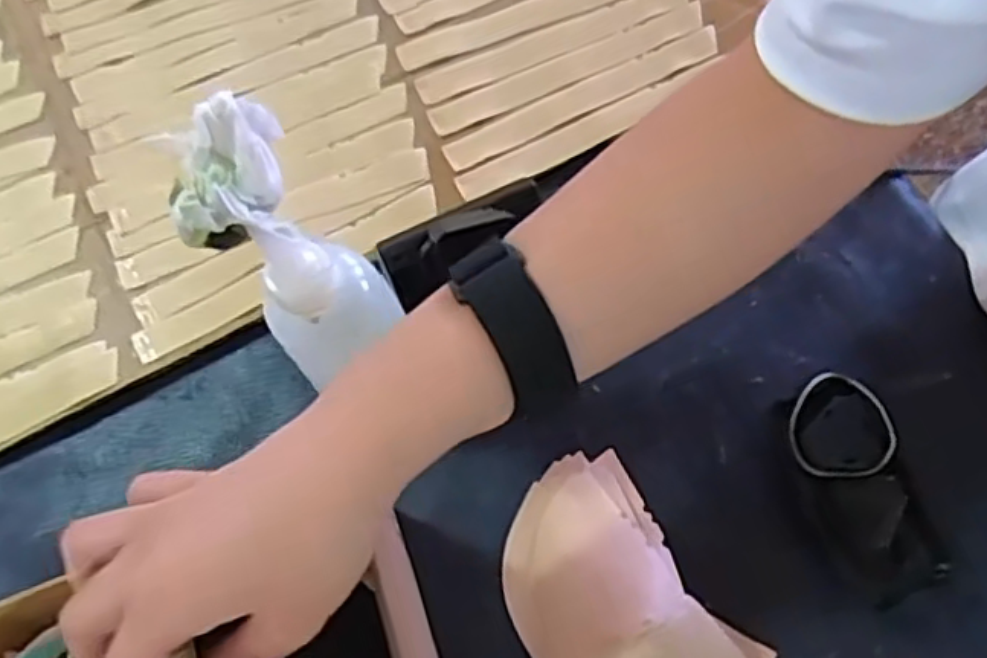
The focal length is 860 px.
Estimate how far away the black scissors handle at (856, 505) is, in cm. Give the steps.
Edges: (813, 376), (906, 598)
Physical span ~ 12.0 cm
Apparent span = sqrt((906 - 813)**2 + (598 - 376)**2) = 241 px
Depth = focal length * physical span / apparent span = 860 * 12.0 / 241 = 42.8 cm
